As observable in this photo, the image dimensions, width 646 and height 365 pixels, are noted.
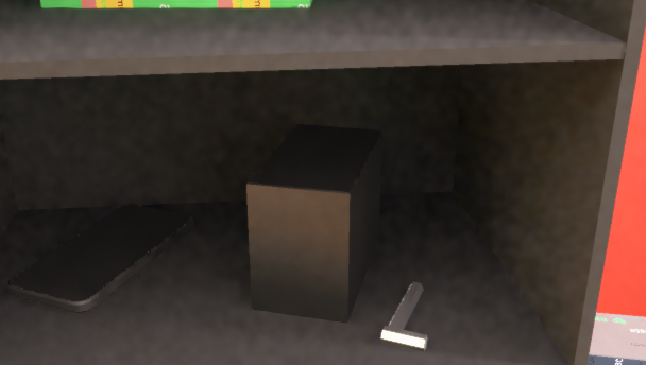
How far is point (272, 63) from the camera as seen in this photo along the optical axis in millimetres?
326

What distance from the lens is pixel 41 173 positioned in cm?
59.0

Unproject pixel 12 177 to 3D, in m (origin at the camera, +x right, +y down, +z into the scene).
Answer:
(-0.255, -0.004, 0.589)

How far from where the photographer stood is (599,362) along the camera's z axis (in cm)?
66.3

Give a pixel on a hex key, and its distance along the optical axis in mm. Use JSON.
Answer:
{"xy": [401, 319], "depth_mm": 440}

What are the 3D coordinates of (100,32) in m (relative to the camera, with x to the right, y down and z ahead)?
(-0.114, -0.077, 0.370)

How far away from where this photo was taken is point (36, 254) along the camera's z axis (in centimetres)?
53.0

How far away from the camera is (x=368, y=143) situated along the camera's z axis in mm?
491

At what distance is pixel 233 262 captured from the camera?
520 millimetres

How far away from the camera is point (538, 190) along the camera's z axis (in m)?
0.450

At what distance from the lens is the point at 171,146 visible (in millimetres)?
593
